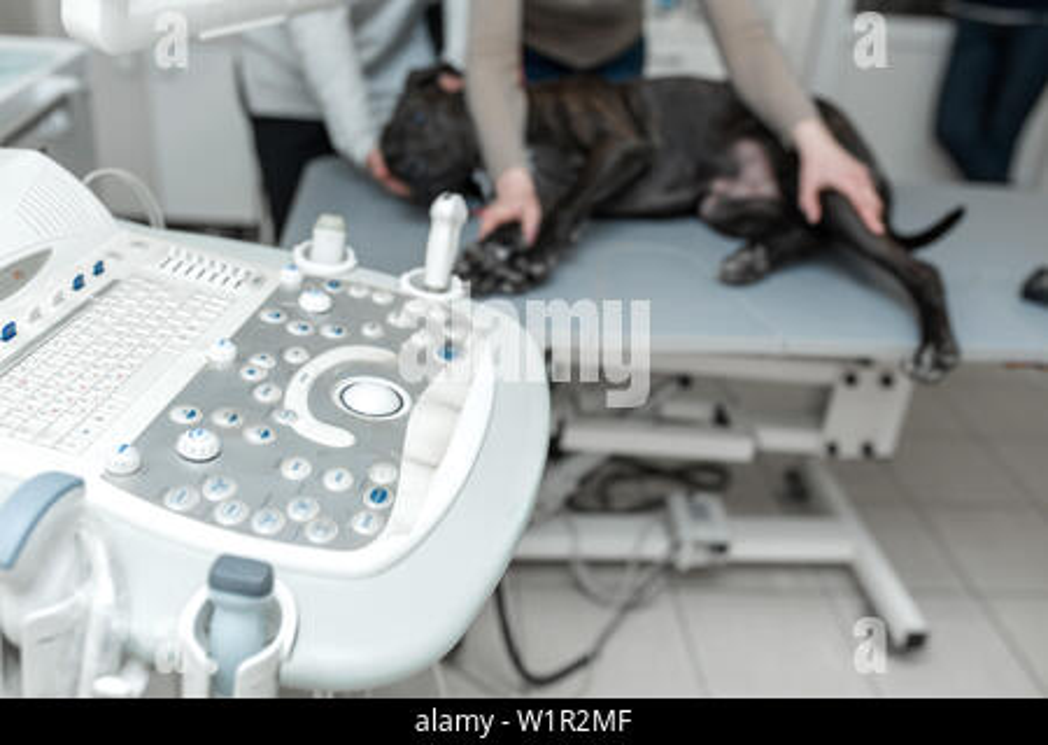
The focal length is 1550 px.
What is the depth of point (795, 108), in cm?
214.8
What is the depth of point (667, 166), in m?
2.246
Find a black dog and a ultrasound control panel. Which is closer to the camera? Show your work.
Black dog: at (657, 180), depth: about 223.5 cm
Ultrasound control panel: at (296, 415), depth: about 135.4 cm
Depths: 135.4 < 223.5
Closer to the camera: ultrasound control panel
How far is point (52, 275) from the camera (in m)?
1.422
